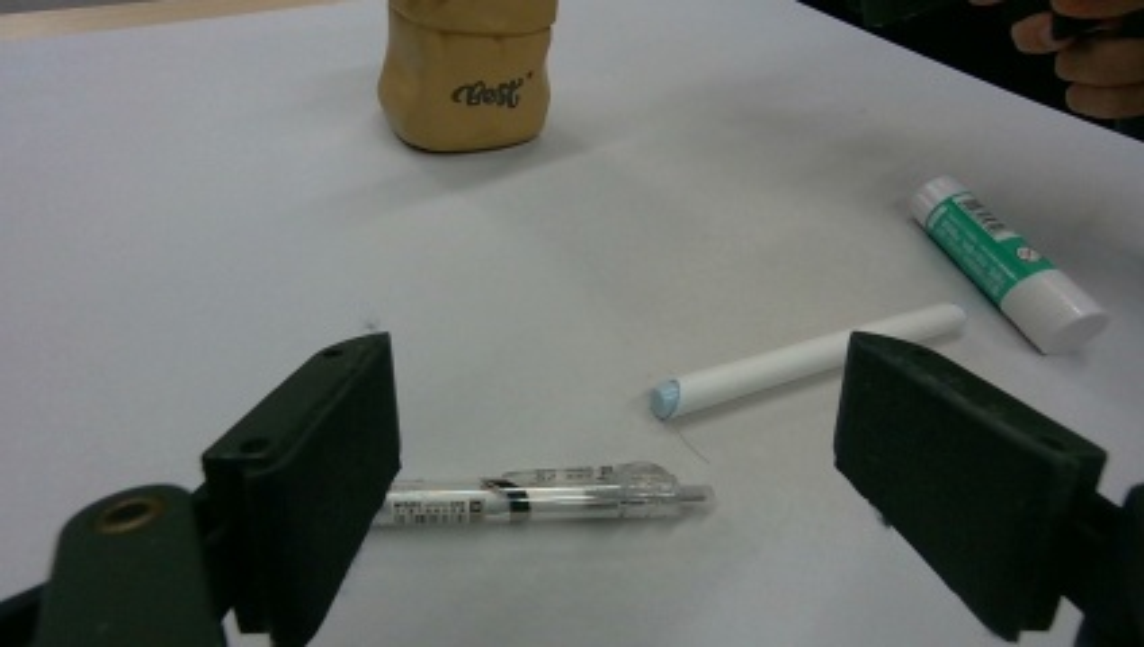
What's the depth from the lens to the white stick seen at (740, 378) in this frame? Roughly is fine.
Estimated at 198 mm.
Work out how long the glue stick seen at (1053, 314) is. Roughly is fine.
99 mm or so.
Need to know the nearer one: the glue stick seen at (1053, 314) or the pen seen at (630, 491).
the pen
